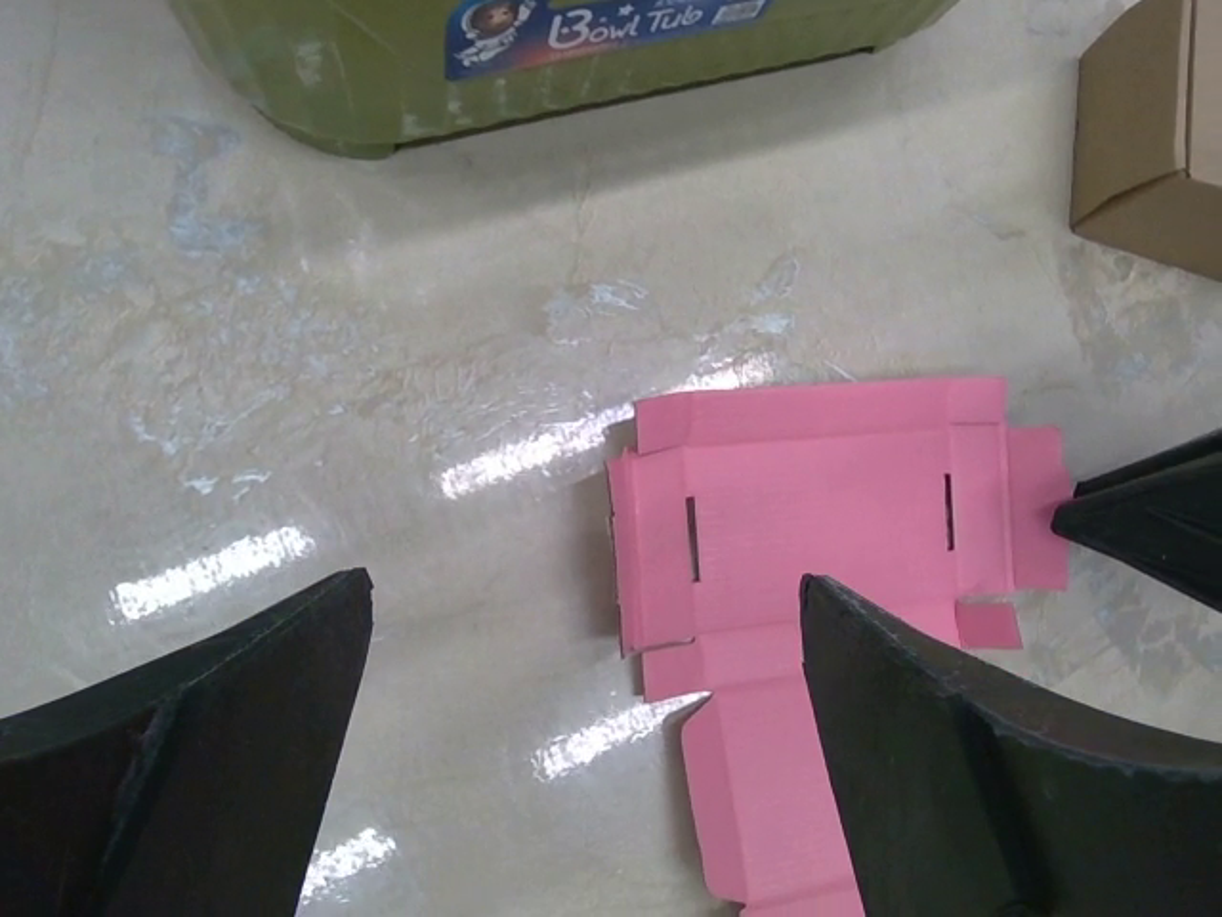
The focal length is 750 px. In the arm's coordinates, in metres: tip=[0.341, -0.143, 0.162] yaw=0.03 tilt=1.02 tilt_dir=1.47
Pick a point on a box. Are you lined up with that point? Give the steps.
Box: at (1148, 157)
Going straight down, the gripper lands at: (518, 586)
Offset right in the picture ≈ 0.274 m
Offset up in the picture ≈ 0.192 m
Picture right, in the arm's axes = (cos(yaw), sin(yaw)) = (cos(0.03), sin(0.03)) = (1.000, 0.030)
Picture up, in the arm's axes = (-sin(yaw), cos(yaw)) = (-0.030, 1.000)
Move = offset right × picture right + offset up × picture up = 0.274 × (1.000, 0.030) + 0.192 × (-0.030, 1.000) = (0.268, 0.200) m
Goal = tip + move = (0.341, -0.143) + (0.268, 0.200) = (0.609, 0.057) m
Distance to move = √(0.268² + 0.200²) = 0.334 m
Lined up (within 0.02 m)? 0.334 ≥ 0.02, so no
